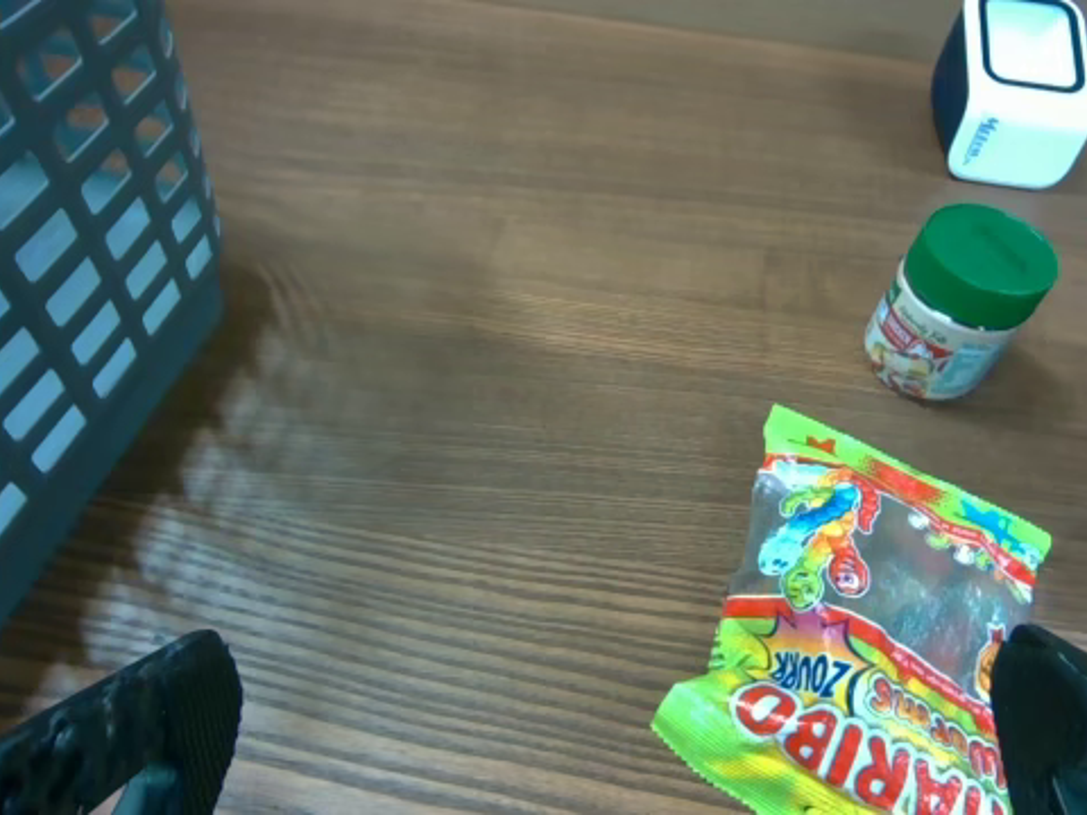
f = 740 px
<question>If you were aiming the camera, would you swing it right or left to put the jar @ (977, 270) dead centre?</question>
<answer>Right.</answer>
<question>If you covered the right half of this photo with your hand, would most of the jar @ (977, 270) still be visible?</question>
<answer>No.</answer>
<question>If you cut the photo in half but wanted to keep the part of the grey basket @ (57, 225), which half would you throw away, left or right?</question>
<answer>Right.</answer>
